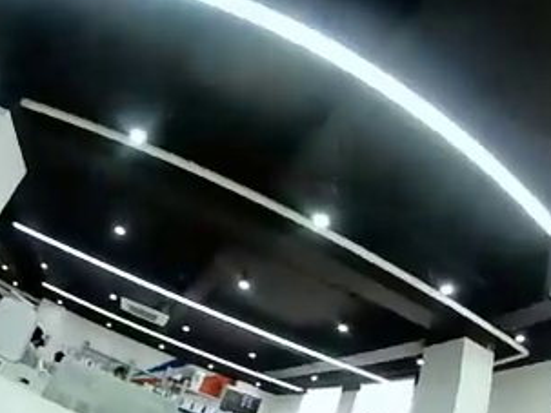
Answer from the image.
Query: What's the distance to pixel <170, 2> from the camera position?
[A] 8.34m
[B] 16.11m
[C] 4.31m
[D] 2.23m
Result: D
Query: Pixel <31, 62> is how far from the camera?
[A] 7.76m
[B] 3.84m
[C] 5.46m
[D] 2.70m
Result: D
Query: depth from camera for pixel <240, 130>
[A] 3.06m
[B] 1.41m
Result: A
Query: What is the depth value of pixel <310, 211>?
[A] 7.84m
[B] 16.86m
[C] 3.65m
[D] 1.70m
Result: C
Query: Note to self: check how much farther pixel <64, 237> is from the camera than pixel <486, 301>.
[A] 0.97m
[B] 0.46m
[C] 4.42m
[D] 2.07m
Result: A
